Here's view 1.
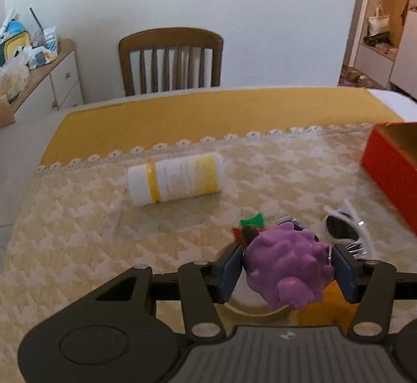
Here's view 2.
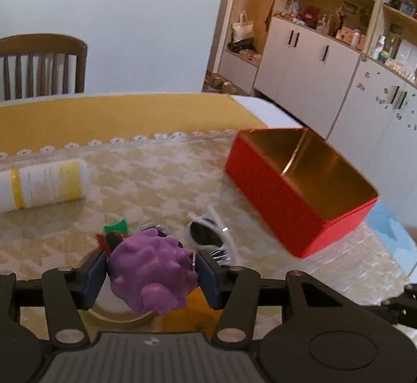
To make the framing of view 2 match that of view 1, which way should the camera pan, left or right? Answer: left
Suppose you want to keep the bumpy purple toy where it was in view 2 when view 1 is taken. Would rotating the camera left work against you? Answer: yes
